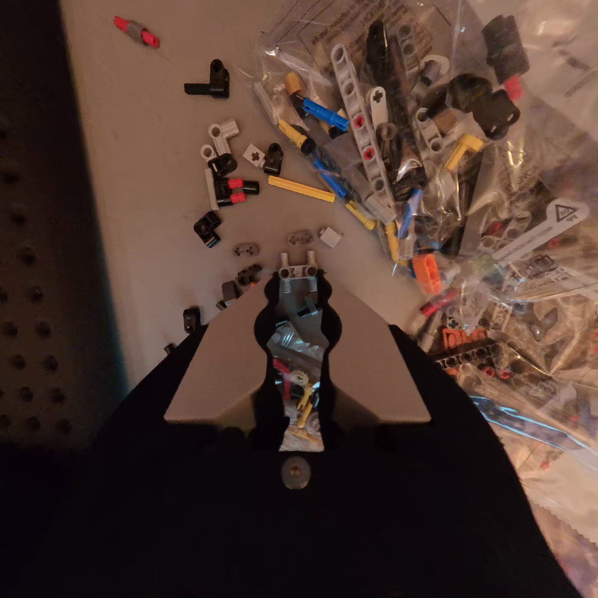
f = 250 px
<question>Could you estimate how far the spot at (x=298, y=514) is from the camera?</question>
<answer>44 millimeters</answer>
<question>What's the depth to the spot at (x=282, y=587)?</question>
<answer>37 millimeters</answer>
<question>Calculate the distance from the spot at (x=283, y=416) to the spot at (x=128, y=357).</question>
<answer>115 millimeters</answer>
